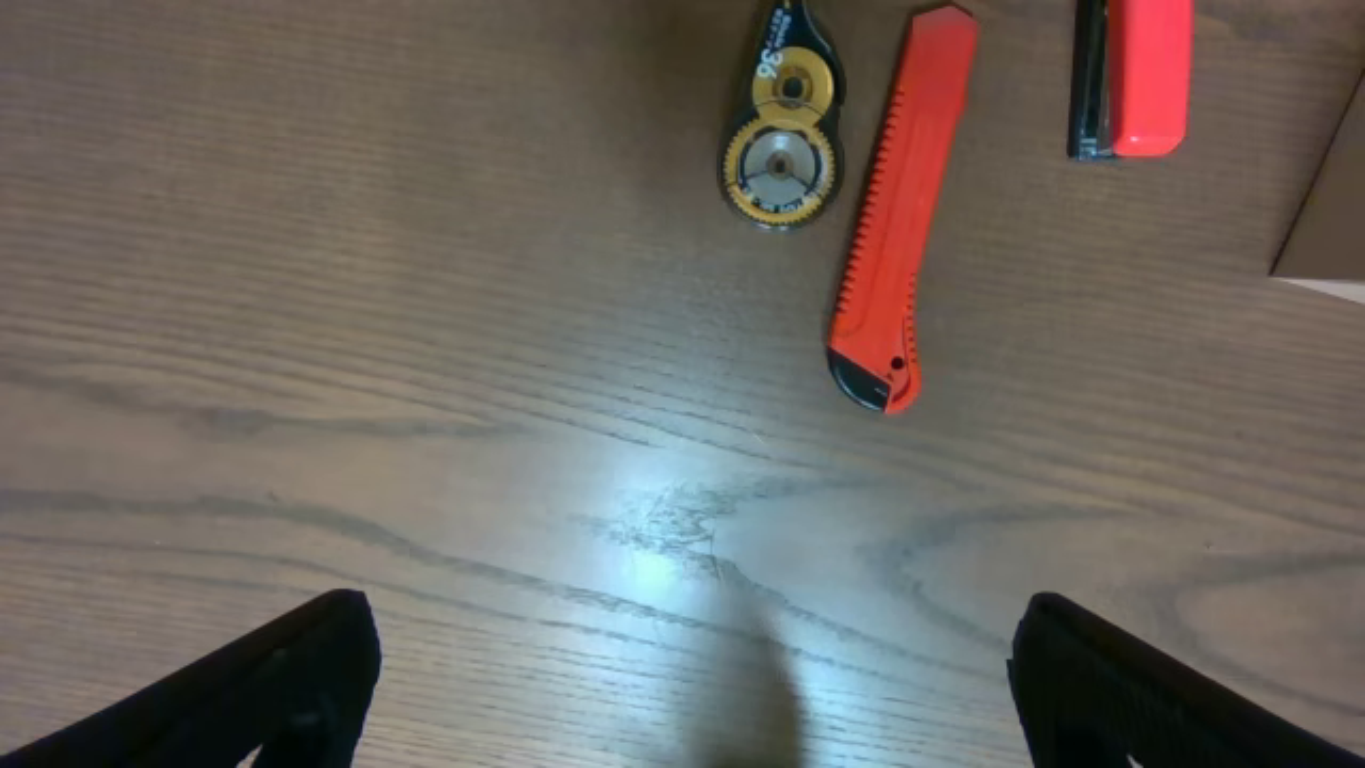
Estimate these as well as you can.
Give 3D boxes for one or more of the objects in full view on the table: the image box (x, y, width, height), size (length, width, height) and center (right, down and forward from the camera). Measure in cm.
red utility knife: [828, 6, 149, 408], [14.5, 3.5, 1.7], [8.0, -6.4, 25.7] cm

